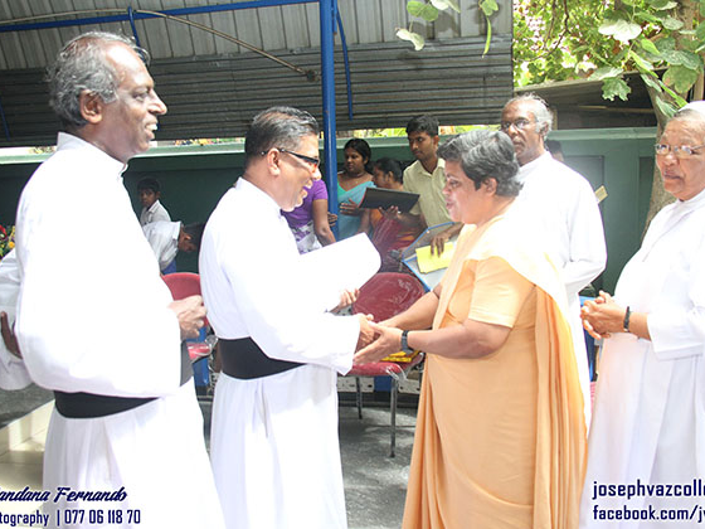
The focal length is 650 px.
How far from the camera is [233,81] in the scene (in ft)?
22.1

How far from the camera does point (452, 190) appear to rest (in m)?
2.56

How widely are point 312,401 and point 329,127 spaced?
9.61ft

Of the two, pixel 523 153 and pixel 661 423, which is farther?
pixel 523 153

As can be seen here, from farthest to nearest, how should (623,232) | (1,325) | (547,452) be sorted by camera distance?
(623,232)
(547,452)
(1,325)

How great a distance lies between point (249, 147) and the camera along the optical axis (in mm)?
2492

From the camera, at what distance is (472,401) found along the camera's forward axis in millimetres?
2578

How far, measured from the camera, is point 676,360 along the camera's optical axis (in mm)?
2475

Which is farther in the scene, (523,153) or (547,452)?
(523,153)

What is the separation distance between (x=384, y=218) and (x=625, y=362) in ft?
9.66

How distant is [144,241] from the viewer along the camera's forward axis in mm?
1881

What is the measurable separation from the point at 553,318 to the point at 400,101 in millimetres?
4621

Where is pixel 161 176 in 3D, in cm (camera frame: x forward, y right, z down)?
(835, -244, -112)

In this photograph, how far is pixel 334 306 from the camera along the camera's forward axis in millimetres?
2661

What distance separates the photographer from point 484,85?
6.30 metres

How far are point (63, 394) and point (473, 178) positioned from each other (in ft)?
5.24

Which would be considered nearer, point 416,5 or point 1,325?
point 1,325

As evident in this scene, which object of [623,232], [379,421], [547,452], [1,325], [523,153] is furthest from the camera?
[623,232]

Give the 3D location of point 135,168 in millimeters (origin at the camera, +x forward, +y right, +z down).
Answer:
(8343, -2773, -1230)

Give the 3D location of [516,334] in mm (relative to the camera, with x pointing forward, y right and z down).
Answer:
(2511, 637, 271)

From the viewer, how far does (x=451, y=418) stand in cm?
266

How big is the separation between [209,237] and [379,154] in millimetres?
5735

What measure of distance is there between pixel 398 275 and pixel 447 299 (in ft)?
6.56
